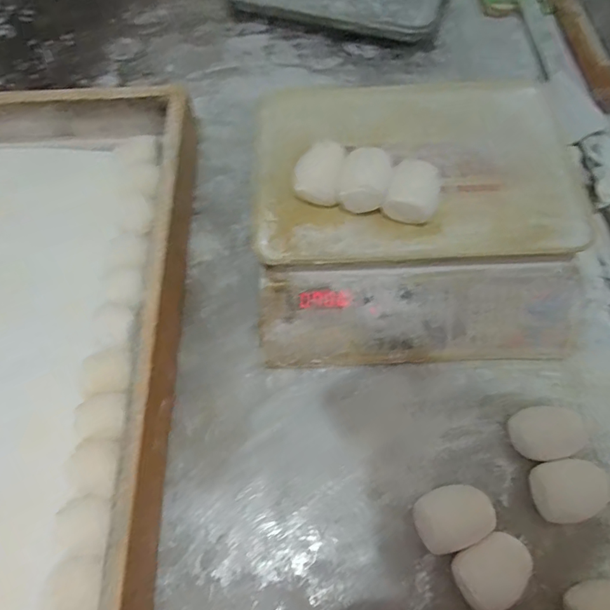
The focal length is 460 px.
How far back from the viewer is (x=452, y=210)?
1.534ft

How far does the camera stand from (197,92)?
681 mm

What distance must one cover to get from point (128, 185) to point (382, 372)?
1.226 ft

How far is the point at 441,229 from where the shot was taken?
1.506 ft

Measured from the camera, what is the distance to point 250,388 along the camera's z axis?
496mm

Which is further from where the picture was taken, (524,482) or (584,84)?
(584,84)

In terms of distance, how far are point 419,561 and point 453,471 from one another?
89 millimetres

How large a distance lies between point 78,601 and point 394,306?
1.263 ft

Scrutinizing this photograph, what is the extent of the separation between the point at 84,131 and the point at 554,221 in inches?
23.77

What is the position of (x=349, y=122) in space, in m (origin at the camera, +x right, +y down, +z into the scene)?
(0.051, -0.205, 0.530)

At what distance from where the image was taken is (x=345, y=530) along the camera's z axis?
42.8cm

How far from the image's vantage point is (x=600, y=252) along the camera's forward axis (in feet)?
1.83

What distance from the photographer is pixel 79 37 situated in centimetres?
76.9

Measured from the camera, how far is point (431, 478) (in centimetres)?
44.8

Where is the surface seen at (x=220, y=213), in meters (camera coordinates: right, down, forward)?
(-0.108, -0.115, 0.595)

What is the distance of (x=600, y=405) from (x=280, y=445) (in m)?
0.33

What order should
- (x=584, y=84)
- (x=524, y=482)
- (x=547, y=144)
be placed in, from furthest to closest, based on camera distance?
(x=584, y=84) → (x=547, y=144) → (x=524, y=482)

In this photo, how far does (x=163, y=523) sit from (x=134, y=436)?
0.339 ft

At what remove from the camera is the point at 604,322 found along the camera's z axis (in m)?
0.51

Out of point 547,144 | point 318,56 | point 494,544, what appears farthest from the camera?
point 318,56

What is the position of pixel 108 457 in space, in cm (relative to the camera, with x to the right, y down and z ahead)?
(-18.0, 13.9, 42.2)

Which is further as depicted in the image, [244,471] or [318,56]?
[318,56]

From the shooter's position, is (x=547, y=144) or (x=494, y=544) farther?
(x=547, y=144)
